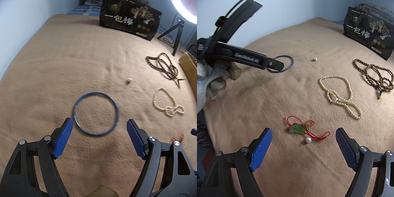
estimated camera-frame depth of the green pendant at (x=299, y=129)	149 mm
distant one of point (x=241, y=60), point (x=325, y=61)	point (x=325, y=61)
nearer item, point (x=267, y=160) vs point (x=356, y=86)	point (x=267, y=160)
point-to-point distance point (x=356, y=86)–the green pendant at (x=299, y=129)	147 mm
